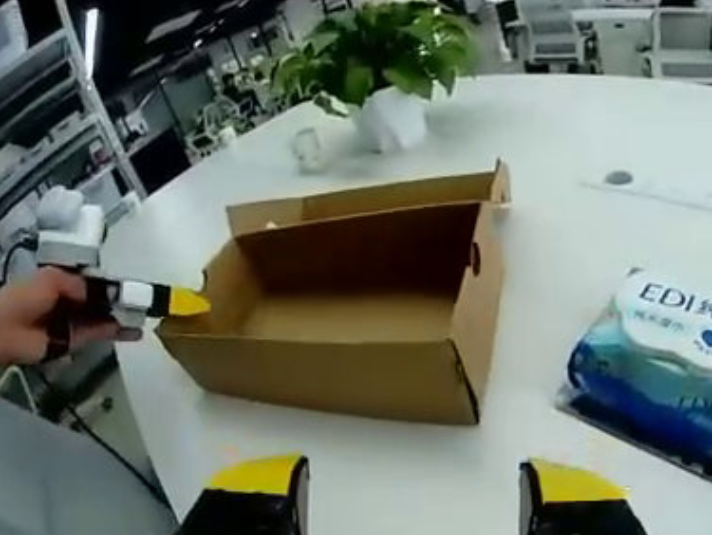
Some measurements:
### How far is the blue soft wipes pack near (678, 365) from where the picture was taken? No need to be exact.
The distance between the lens and the blue soft wipes pack near (678, 365) is 6 inches.

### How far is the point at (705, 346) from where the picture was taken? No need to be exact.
The distance between the lens and the point at (705, 346) is 6 inches.

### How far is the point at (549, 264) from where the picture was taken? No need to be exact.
The distance between the lens and the point at (549, 264) is 14 inches.

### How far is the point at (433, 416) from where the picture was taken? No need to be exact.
The distance between the lens and the point at (433, 416) is 10 inches.

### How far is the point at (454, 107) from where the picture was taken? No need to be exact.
The distance between the lens and the point at (454, 107) is 35 inches.

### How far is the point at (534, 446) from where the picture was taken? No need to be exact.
The distance between the lens and the point at (534, 446) is 9 inches.

